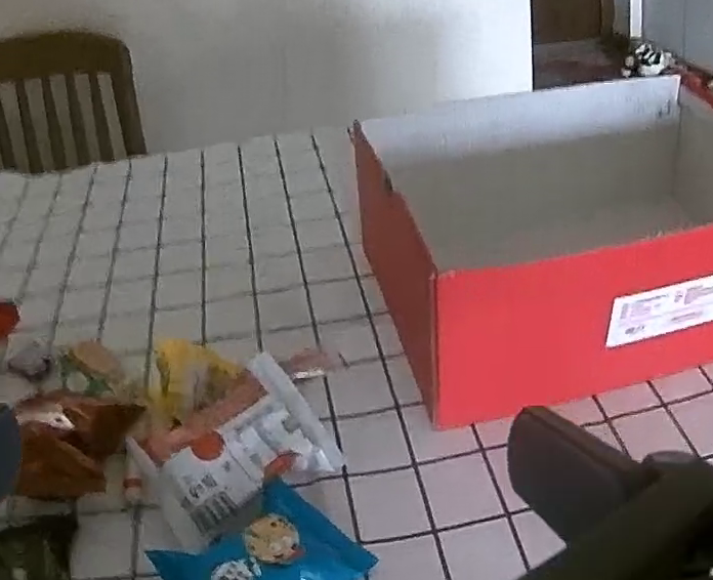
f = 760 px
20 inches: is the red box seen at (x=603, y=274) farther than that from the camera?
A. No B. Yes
A.
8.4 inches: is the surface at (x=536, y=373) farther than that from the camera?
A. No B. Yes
B.
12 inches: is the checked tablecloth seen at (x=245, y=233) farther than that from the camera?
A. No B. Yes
B.
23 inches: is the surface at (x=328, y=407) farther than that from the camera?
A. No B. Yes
A.
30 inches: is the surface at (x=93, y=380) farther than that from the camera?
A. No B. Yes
A.
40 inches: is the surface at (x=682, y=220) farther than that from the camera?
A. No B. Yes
A.
